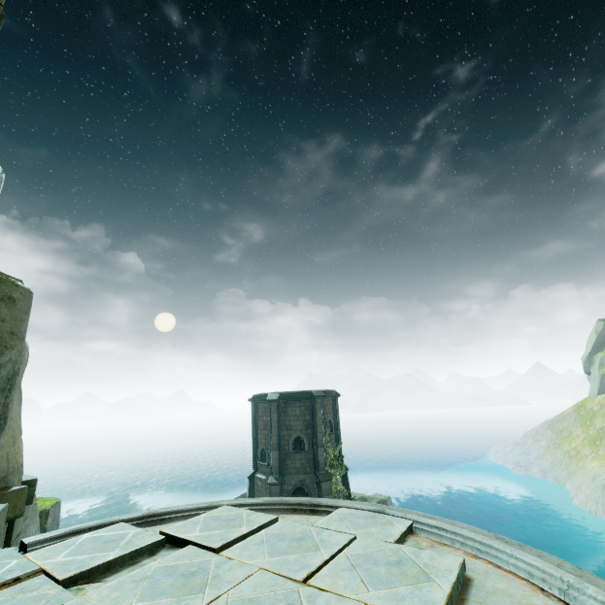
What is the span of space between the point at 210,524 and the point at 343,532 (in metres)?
1.49

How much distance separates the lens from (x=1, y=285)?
410 centimetres

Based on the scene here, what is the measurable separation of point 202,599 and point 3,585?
68.5 inches

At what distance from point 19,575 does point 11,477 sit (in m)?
4.93

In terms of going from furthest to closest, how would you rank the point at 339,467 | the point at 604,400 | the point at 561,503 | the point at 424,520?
the point at 604,400 → the point at 561,503 → the point at 339,467 → the point at 424,520

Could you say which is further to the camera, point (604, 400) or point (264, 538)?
point (604, 400)

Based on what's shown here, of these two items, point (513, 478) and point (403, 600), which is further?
point (513, 478)

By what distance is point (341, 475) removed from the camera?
23224mm

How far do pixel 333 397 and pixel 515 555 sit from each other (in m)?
23.9

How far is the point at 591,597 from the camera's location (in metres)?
1.95

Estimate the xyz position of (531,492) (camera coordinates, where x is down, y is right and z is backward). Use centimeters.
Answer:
(3014, 3611, -4851)

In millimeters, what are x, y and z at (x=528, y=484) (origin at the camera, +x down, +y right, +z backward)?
(29698, 36816, -50104)

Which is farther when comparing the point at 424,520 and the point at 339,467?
the point at 339,467

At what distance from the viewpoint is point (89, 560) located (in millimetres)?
2765

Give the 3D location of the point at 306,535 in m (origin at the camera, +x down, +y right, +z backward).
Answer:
(2.29, 0.04, -3.02)

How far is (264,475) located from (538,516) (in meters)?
47.1

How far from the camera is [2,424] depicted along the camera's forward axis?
4.59 metres

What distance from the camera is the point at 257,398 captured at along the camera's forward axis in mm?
24442

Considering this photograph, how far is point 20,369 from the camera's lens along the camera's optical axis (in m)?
4.98

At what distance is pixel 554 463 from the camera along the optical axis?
50792 millimetres

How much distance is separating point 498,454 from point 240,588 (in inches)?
3210

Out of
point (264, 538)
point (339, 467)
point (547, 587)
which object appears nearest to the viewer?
point (547, 587)

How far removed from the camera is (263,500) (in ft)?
13.7
